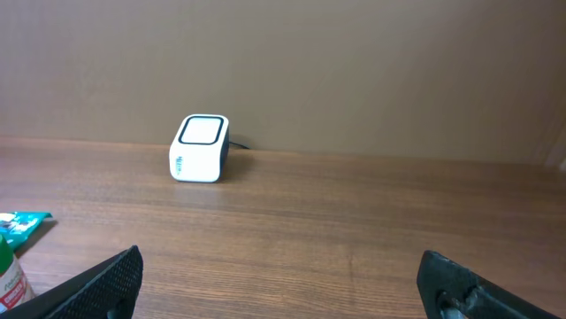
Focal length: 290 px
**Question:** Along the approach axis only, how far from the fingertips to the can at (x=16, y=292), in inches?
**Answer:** Something like 4.0 in.

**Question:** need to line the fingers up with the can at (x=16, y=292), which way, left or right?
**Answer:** Pretty sure it's left.

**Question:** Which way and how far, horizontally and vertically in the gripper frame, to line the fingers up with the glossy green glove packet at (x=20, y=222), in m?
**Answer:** Go 0.339 m left and 0.158 m down.

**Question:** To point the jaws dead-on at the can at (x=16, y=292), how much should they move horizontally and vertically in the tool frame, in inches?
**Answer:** It's 8.9 in left and 5.3 in down.

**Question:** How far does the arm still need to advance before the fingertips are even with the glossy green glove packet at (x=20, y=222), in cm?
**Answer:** 22.7 cm more.

